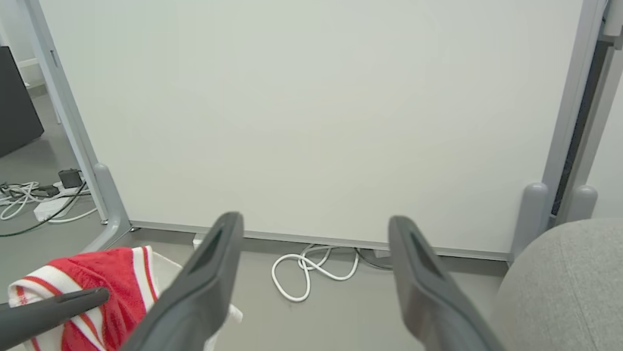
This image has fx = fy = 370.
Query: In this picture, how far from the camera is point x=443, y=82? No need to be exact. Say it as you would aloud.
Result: sixty-one centimetres
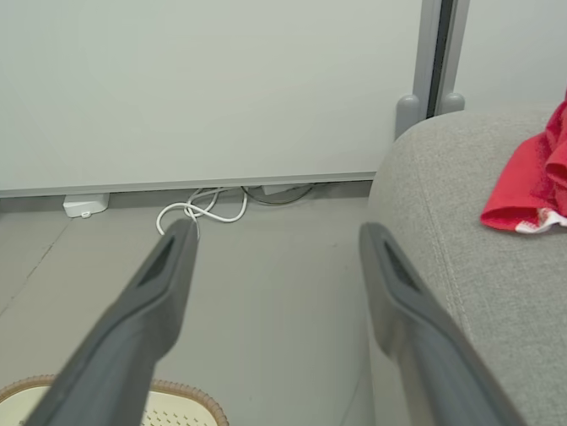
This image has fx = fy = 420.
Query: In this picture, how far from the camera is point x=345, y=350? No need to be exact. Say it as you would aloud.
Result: sixty-two centimetres
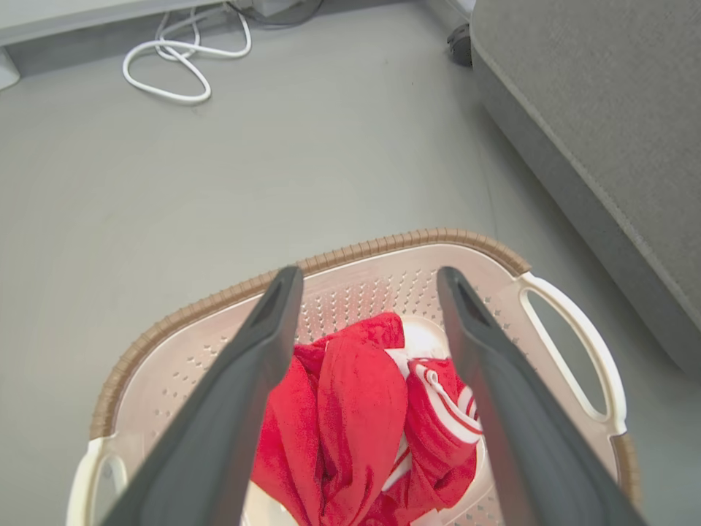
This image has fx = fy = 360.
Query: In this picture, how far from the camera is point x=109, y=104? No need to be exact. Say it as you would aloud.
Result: fifty centimetres
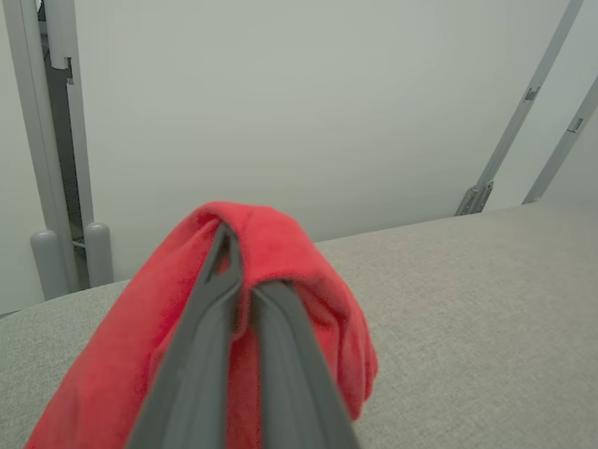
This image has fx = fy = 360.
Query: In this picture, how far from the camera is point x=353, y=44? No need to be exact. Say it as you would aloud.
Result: fifty-six centimetres
